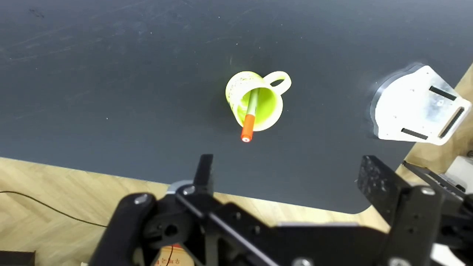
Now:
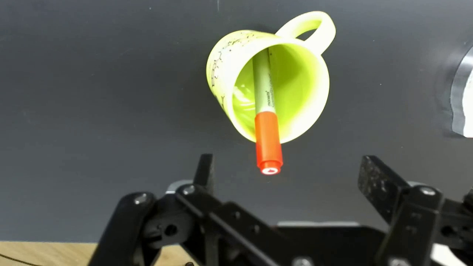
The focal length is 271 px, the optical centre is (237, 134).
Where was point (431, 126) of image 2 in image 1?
[359, 130]
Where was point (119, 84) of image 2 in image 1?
[181, 95]
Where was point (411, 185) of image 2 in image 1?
on the gripper
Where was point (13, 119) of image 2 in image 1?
[130, 108]
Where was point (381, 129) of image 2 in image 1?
[326, 129]
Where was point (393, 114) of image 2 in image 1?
[333, 121]
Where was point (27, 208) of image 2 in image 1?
[127, 153]
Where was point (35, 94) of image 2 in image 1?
[142, 97]
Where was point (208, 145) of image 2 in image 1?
[222, 129]
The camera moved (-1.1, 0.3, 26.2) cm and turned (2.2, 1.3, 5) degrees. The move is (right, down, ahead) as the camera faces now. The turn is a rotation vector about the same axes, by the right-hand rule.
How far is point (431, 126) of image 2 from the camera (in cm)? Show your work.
Same point in image 1: (359, 130)
Lens distortion: small
Corrected for the turn = (359, 130) rotated by (-2.2, -1.3, -5) degrees = (351, 130)
Shift in x = 351 - 431 = -80 px
Pixels from centre = 351 - 237 = 114 px
Depth = (focal length * move right - pixels from centre * move ahead) / shift = (271 * (-1.1) - 114 * 26.2) / (-80) = (-298.1 - 2986.8) / (-80) = -3284.9 / (-80) = 41.1 cm
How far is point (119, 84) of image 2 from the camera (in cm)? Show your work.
Same point in image 1: (181, 95)
Lens distortion: small
Corrected for the turn = (181, 95) rotated by (-2.2, -1.3, -5) degrees = (172, 111)
Shift in x = 172 - 119 = 53 px
Pixels from centre = 172 - 237 = -65 px
Depth = (focal length * move right - pixels from centre * move ahead) / shift = (271 * (-1.1) - (-65) * 26.2) / 53 = (-298.1 - (-1703)) / 53 = 1404.9 / 53 = 26.5 cm
